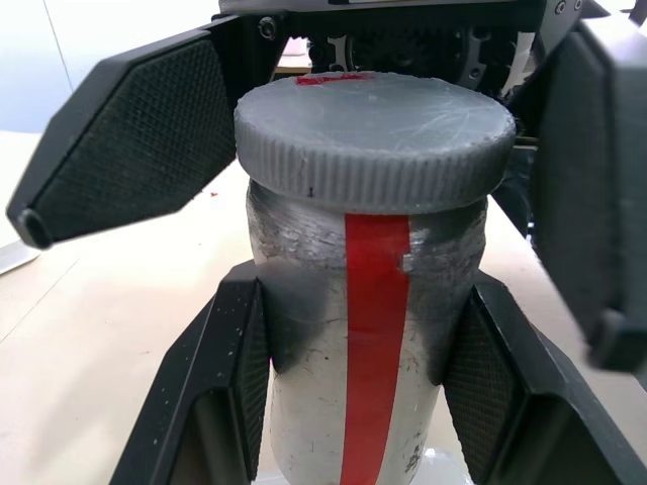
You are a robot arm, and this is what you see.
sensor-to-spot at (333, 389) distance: 3 inches.
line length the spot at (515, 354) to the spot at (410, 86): 2 inches.
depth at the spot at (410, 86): 3 inches.
